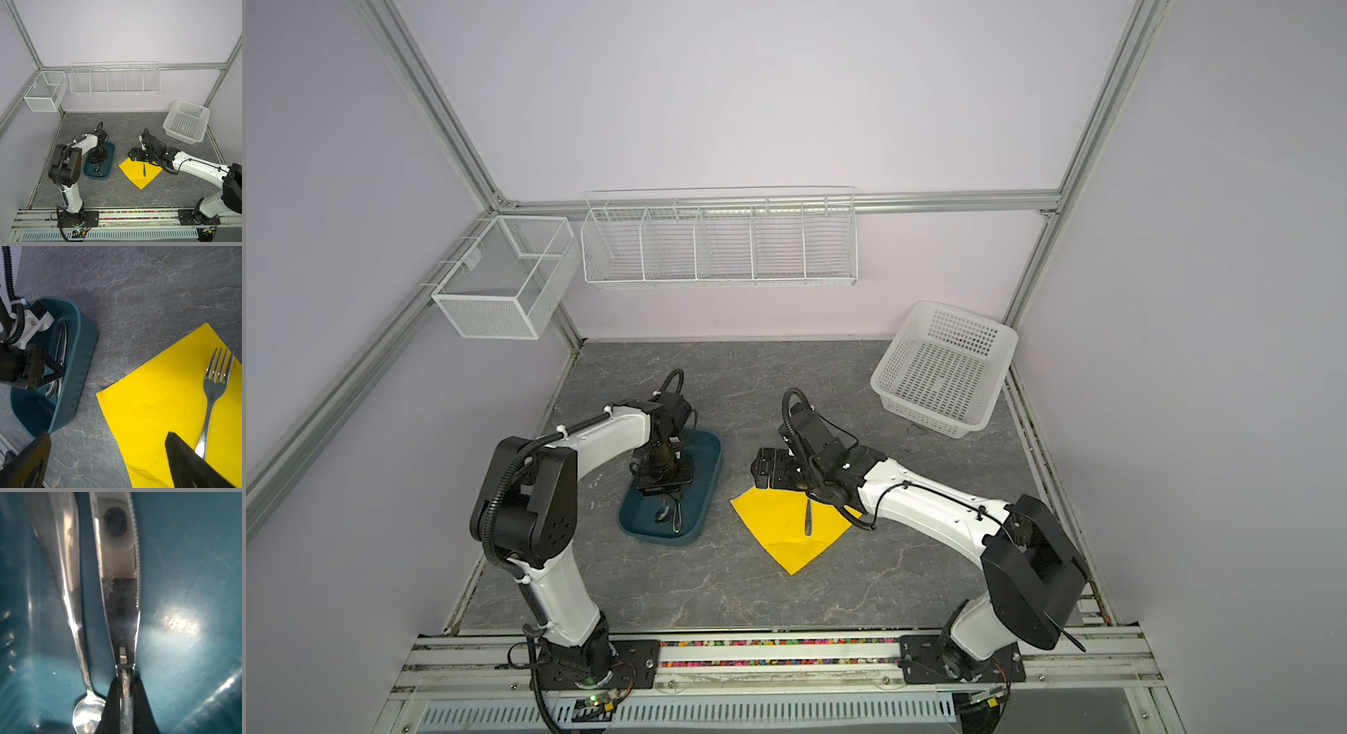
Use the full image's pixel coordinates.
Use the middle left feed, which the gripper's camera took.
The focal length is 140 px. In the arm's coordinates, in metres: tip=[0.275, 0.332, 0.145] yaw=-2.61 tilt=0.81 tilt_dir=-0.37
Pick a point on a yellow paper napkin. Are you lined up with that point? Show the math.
Yellow paper napkin: at (163, 402)
Spot straight below the gripper: (153, 408)
Error right in the image ≈ 0.014 m
Error up in the image ≈ 0.009 m
Image right, in the arm's axes = (cos(yaw), sin(yaw)) = (cos(-2.61), sin(-2.61)) = (-0.862, -0.507)
Image up, in the arm's axes = (-sin(yaw), cos(yaw)) = (0.507, -0.862)
Move = error right · image right + error up · image up = 0.014 · (-0.862, -0.507) + 0.009 · (0.507, -0.862) = (-0.008, -0.015) m
New position = tip + move = (0.275, 0.332) + (-0.008, -0.015) = (0.267, 0.317) m
Length of the move = √((-0.008)² + (-0.015)²) = 0.017 m
Lined up (within 0.02 m)? 0.017 < 0.02, so yes
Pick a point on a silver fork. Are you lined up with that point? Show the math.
Silver fork: at (213, 392)
Spot straight below the gripper: (153, 408)
Error right in the image ≈ 0.073 m
Error up in the image ≈ 0.024 m
Image right, in the arm's axes = (cos(yaw), sin(yaw)) = (cos(-2.61), sin(-2.61)) = (-0.862, -0.507)
Image up, in the arm's axes = (-sin(yaw), cos(yaw)) = (0.507, -0.862)
Move = error right · image right + error up · image up = 0.073 · (-0.862, -0.507) + 0.024 · (0.507, -0.862) = (-0.051, -0.058) m
New position = tip + move = (0.275, 0.332) + (-0.051, -0.058) = (0.224, 0.274) m
Length of the move = √((-0.051)² + (-0.058)²) = 0.077 m
Lined up (within 0.02 m)? 0.077 ≥ 0.02, so no
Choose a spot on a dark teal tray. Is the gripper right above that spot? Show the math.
Dark teal tray: at (79, 363)
Spot straight below the gripper: (153, 408)
Error right in the image ≈ -0.115 m
Error up in the image ≈ 0.069 m
Image right, in the arm's axes = (cos(yaw), sin(yaw)) = (cos(-2.61), sin(-2.61)) = (-0.862, -0.507)
Image up, in the arm's axes = (-sin(yaw), cos(yaw)) = (0.507, -0.862)
Move = error right · image right + error up · image up = -0.115 · (-0.862, -0.507) + 0.069 · (0.507, -0.862) = (0.134, -0.001) m
New position = tip + move = (0.275, 0.332) + (0.134, -0.001) = (0.409, 0.331) m
Length of the move = √(0.134² + (-0.001)²) = 0.134 m
Lined up (within 0.02 m)? 0.134 ≥ 0.02, so no
